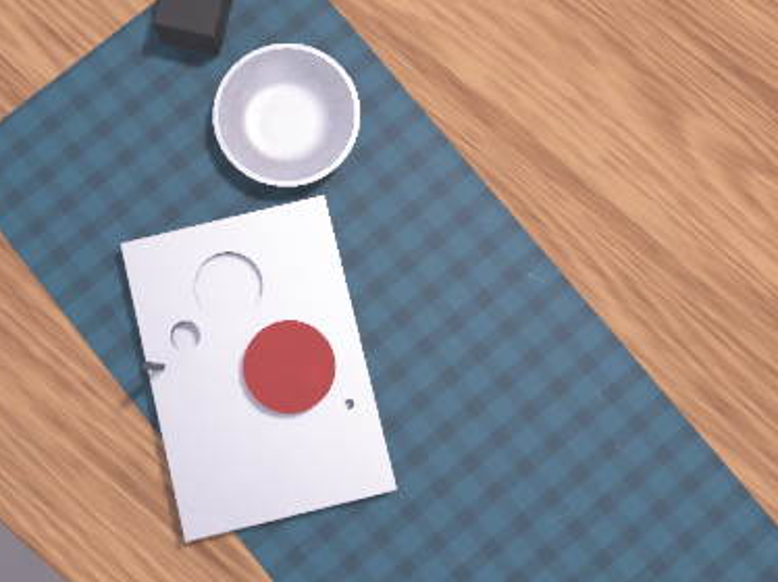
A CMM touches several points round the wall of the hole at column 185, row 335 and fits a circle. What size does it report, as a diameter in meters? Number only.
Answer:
0.02
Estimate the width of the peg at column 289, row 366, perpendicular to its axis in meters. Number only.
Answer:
0.05
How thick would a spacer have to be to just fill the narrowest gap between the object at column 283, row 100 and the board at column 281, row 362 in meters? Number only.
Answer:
0.01
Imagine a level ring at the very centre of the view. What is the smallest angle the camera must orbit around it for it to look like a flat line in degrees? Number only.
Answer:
84
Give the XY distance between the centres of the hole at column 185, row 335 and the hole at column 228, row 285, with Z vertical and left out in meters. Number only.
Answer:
0.04
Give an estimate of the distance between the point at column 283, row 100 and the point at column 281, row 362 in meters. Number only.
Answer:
0.16
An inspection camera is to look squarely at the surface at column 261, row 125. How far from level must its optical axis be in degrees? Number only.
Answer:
89
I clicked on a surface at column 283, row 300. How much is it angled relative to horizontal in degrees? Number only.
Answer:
0
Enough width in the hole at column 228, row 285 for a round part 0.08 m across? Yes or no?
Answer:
no
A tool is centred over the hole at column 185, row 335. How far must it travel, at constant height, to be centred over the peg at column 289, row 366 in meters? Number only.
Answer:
0.06
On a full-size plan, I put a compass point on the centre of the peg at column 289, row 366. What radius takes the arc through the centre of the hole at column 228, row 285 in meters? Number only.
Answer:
0.06
